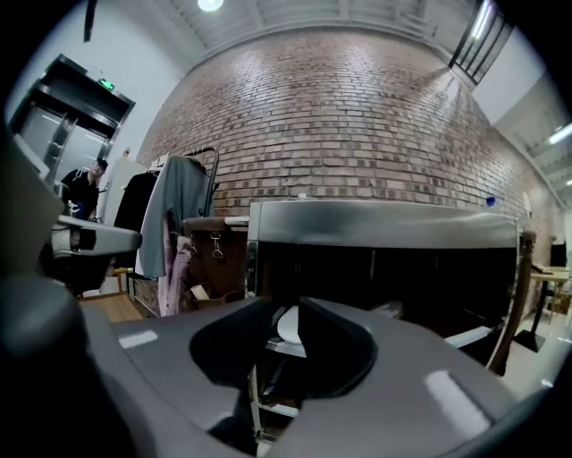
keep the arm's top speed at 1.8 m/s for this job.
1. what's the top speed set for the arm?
1.8 m/s
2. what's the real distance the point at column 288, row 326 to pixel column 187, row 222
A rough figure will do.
Approximately 39 centimetres.
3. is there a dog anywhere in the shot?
no, there's no dog in view.
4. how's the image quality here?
it's a bit soft and strongly warped by the fisheye lens, with dark corners.
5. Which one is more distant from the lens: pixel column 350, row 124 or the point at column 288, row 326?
Pixel column 350, row 124.
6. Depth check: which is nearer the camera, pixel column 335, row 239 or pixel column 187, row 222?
Pixel column 335, row 239.
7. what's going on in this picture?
a wide fisheye view from a gripper facing a metal-topped cabinet with a dark, open front, with a tall brick wall behind it and clothes hanging on a rack to the left.
